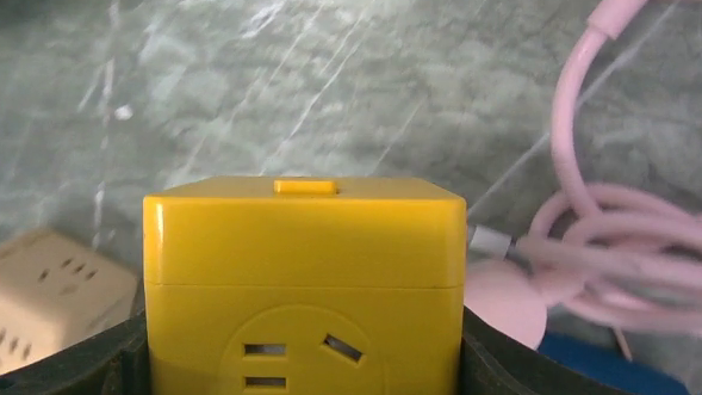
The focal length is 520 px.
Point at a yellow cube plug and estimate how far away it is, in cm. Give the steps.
Position in the image: (303, 339)
Opposite edges: (148, 337), (460, 340)
Span in pixels = √((460 − 148)² + (340 − 337)²) = 312 px
True span ≈ 5.8 cm
Depth = focal length × true span / span in pixels = 520 × 5.8 / 312 = 9.7 cm
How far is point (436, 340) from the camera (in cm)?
9.5
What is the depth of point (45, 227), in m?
0.26
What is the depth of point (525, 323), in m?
0.18
